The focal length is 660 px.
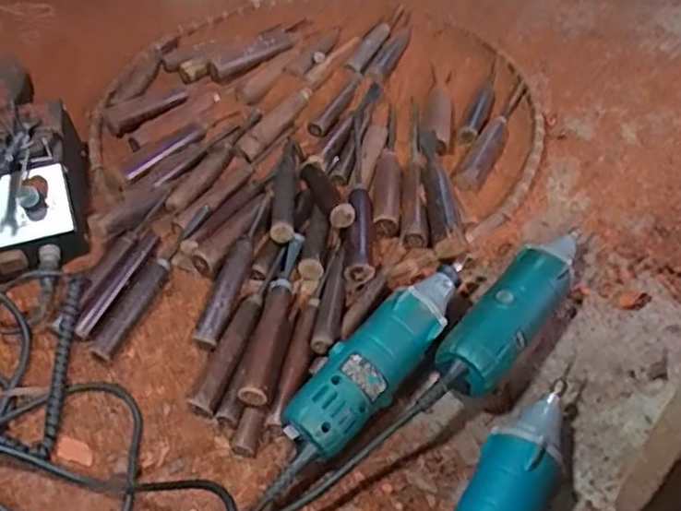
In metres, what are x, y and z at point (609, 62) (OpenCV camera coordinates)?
(0.350, -0.252, 0.860)

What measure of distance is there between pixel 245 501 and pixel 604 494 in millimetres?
265

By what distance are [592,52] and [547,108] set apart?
0.528 ft

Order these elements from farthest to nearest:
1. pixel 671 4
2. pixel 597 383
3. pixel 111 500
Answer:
pixel 671 4, pixel 597 383, pixel 111 500

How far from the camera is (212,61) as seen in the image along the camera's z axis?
0.80m

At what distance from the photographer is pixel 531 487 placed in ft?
1.44

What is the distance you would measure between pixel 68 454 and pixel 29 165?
10.55 inches

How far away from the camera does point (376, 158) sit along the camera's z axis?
709 millimetres

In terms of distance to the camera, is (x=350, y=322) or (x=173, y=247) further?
(x=173, y=247)

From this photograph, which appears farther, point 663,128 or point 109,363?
point 663,128

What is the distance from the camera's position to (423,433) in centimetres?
51.7

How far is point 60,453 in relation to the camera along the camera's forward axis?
0.51 m

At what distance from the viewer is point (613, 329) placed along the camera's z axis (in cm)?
57.9

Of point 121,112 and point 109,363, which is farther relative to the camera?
point 121,112

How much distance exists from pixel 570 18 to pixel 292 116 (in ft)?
1.50

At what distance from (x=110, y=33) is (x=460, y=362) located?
69.6 cm

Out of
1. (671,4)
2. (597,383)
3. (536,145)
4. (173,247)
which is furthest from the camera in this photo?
(671,4)

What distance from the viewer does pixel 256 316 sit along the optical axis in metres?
0.56

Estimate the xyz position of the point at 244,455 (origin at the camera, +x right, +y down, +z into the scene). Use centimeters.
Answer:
(-7.4, 15.3, 50.6)

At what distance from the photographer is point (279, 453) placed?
506 mm

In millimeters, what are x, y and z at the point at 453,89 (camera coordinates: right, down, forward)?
(136, -201, 798)

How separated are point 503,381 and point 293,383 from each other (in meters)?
0.17

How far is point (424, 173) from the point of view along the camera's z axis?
2.231 ft
